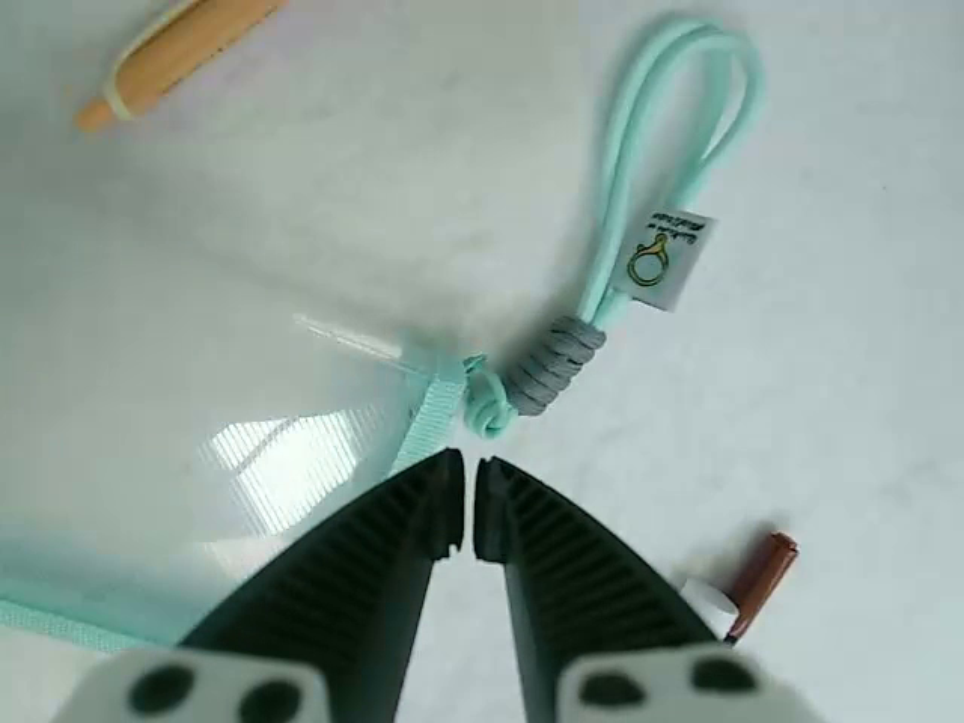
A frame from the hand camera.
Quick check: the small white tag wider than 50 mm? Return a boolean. false
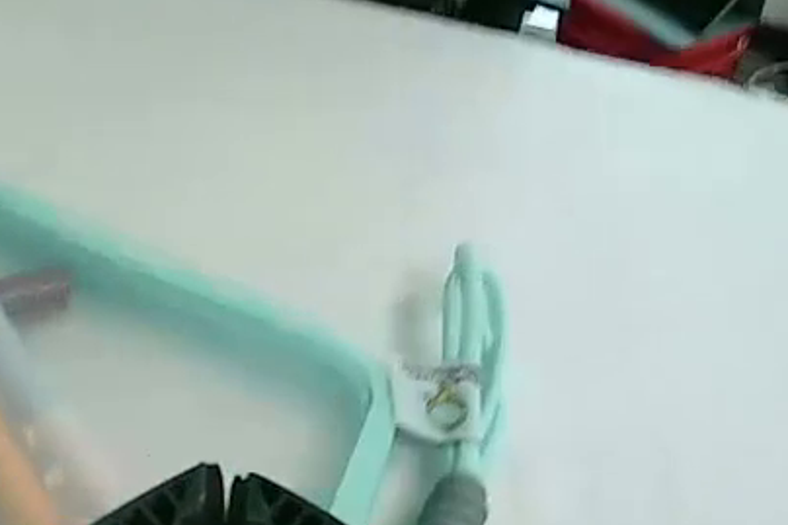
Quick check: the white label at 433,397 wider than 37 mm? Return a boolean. false
